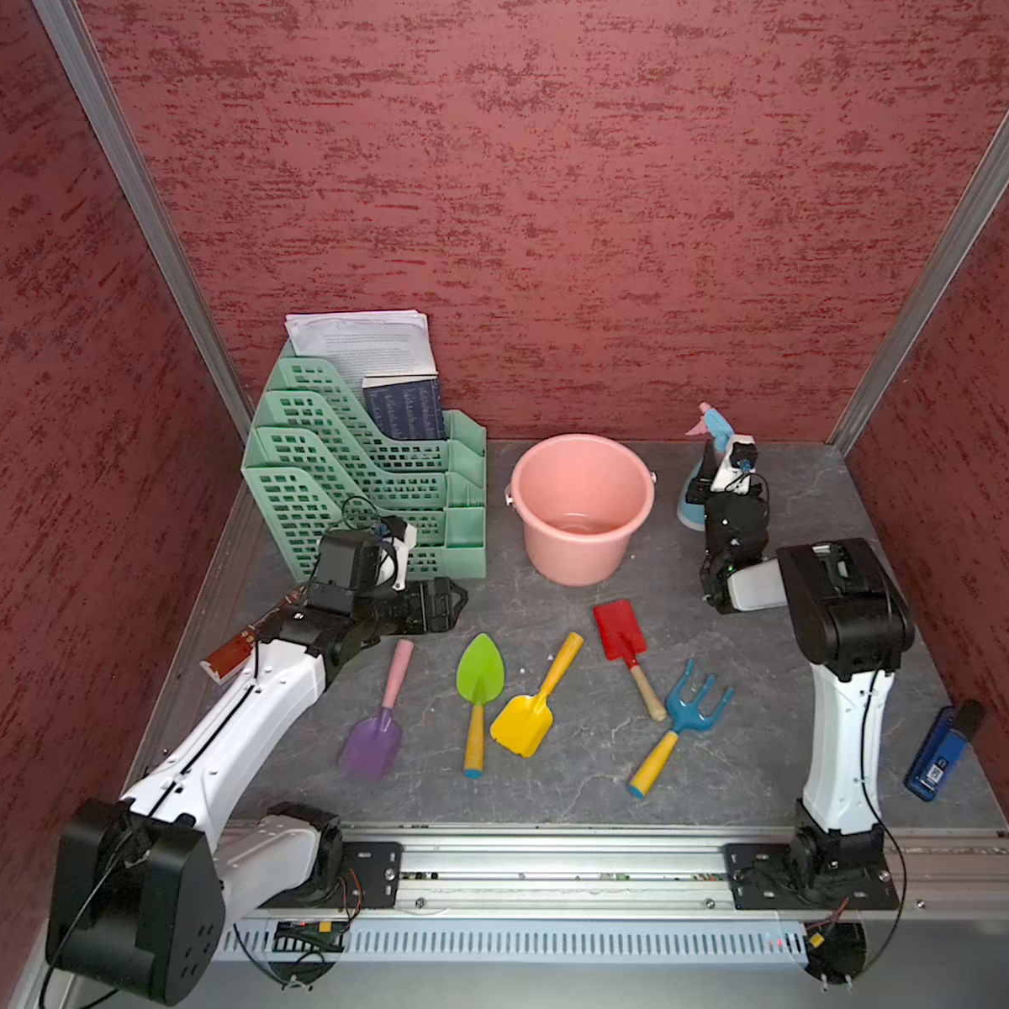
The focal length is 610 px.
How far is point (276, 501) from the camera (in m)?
0.87
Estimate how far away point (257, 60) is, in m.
0.76
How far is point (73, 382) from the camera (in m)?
0.76
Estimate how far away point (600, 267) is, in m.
0.97
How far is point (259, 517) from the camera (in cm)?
89.5
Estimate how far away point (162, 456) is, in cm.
95.2
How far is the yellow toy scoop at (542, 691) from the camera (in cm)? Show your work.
Real size ≈ 19.6 cm
Endpoints: (507, 749), (577, 633)
Apparent size = √((577 − 507)² + (749 − 633)²) = 135 px
Depth = focal length × real size / apparent size = 610 × 19.6 / 135 = 88.6 cm
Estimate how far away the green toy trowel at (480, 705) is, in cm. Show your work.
Real size ≈ 21.2 cm
Endpoints: (480, 632), (480, 778)
Apparent size = 778 − 632 = 146 px
Depth = focal length × real size / apparent size = 610 × 21.2 / 146 = 88.6 cm
